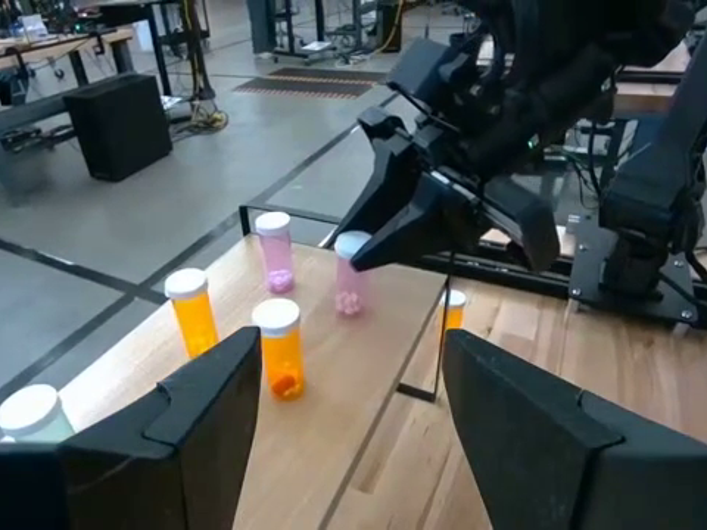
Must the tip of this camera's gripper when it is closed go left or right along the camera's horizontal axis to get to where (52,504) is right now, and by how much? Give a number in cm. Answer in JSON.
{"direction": "left", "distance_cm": 2.4}

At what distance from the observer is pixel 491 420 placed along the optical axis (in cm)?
8.6

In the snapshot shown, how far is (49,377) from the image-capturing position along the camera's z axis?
1.639 m

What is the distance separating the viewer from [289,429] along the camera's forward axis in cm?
27.4

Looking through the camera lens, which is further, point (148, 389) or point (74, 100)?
point (74, 100)

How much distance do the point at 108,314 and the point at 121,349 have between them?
1828mm

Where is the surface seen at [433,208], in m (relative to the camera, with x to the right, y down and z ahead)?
(0.050, -0.036, 0.308)

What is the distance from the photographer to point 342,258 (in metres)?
0.329

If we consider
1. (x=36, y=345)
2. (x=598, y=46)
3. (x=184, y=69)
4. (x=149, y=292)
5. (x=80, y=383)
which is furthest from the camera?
(x=184, y=69)

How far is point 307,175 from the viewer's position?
2.999 meters

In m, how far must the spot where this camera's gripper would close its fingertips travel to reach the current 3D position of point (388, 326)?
0.239

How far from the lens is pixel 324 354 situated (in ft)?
1.063

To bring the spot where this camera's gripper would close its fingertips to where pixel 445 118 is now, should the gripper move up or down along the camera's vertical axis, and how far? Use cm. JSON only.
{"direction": "up", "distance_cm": 11.5}

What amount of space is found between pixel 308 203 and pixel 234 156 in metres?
0.973

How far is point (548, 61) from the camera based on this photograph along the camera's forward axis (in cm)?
29.0

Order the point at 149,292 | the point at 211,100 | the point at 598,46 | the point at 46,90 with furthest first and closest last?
the point at 211,100 > the point at 46,90 > the point at 149,292 > the point at 598,46

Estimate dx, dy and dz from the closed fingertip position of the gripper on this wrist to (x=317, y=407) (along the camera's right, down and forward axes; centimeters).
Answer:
(-2.4, 6.6, 17.7)

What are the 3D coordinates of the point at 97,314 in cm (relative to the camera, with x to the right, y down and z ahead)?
(-108.3, 20.9, 193.5)

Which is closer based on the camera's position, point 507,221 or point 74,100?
point 507,221

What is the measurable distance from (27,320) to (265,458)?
2.121 meters

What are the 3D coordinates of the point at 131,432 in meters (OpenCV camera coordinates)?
(-0.028, 0.021, 0.059)

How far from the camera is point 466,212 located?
0.315m

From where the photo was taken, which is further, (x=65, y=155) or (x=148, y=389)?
(x=65, y=155)

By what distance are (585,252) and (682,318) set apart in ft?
0.448

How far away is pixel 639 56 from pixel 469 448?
0.908 ft

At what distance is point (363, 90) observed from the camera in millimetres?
4520

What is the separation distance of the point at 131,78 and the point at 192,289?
3.343m
